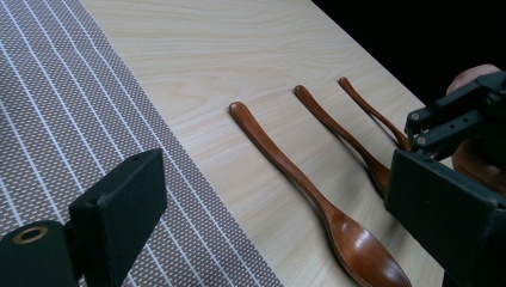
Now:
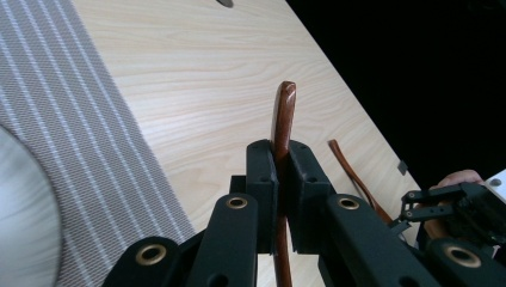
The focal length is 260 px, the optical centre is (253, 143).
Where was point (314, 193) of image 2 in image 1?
on the gripper
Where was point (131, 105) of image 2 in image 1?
[100, 23]
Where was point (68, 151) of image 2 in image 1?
[20, 48]
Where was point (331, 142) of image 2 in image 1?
[341, 81]
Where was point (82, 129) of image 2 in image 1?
[39, 33]
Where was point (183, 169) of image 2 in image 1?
[160, 80]
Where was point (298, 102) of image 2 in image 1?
[299, 45]
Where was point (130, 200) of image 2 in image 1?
[94, 98]
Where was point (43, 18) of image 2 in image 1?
out of view
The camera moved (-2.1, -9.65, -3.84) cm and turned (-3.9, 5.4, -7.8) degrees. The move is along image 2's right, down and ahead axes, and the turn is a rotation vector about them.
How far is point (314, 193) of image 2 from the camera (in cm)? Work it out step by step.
In image 1: it moves with the camera, so can't triangulate
Estimated depth ≈ 7.6 cm
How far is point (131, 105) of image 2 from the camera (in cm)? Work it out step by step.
In image 1: (100, 23)
Lens distortion: small
Without the rotation = (100, 23) rotated by (3.9, -5.4, 7.8) degrees = (79, -31)
Disparity in y = -31 - 105 = -136 px
Pixels from centre = -31 - 143 = -174 px
Depth = (focal length * move down - pixels from centre * move ahead) / disparity = (260 * (-9.65) - (-174) * (-3.84)) / (-136) = (-2509 - 668.16) / (-136) = -3177.16 / (-136) = 23.4 cm
